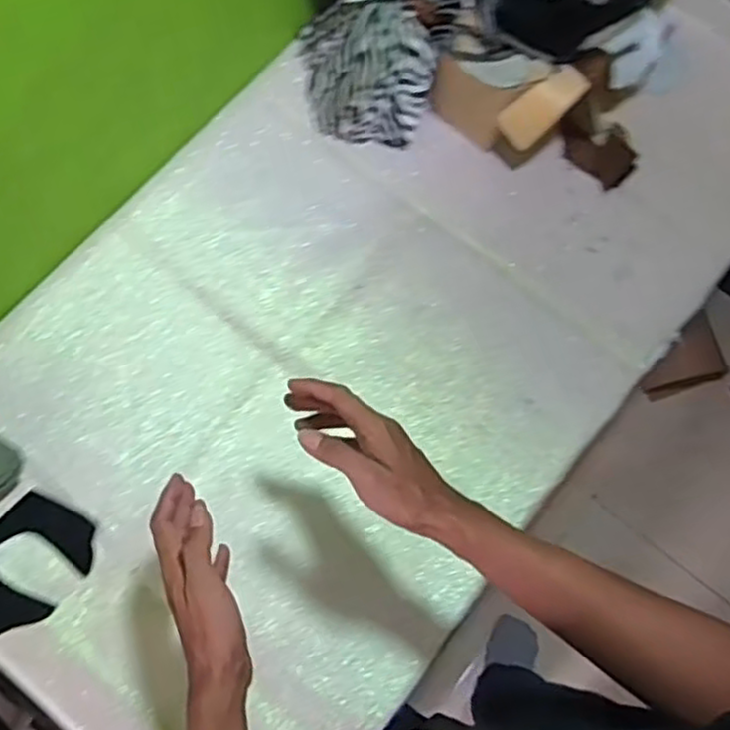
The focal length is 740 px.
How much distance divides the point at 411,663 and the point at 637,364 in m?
0.430

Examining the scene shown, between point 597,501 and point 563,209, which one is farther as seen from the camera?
point 597,501

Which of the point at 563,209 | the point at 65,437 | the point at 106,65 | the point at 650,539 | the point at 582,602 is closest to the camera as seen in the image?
the point at 582,602

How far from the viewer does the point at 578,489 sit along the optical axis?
160.6cm

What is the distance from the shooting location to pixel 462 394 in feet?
2.801

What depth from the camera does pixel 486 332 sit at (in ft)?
2.916

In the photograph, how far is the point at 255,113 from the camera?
942 millimetres

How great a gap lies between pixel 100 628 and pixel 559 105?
0.759 m

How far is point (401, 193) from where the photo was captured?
0.940m

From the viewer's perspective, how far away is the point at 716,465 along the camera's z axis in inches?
64.07

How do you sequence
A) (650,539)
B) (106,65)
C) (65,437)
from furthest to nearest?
(650,539)
(65,437)
(106,65)

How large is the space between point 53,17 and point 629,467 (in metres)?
1.377

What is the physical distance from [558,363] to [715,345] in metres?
0.998

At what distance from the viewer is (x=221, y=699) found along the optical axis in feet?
1.521

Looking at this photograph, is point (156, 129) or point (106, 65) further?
point (156, 129)

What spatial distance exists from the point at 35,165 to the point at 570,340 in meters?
0.618

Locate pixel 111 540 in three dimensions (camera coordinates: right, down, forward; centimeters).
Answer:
(-27.0, 18.7, 75.6)

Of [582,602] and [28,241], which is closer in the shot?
[582,602]

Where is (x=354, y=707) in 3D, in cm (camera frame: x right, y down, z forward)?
(-1.2, 34.9, 73.2)

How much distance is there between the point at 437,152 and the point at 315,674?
0.640 m

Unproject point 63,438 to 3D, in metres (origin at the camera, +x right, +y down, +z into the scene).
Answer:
(-0.334, 0.082, 0.787)

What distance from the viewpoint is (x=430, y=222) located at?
36.83 inches

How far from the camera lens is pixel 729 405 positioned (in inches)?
66.34
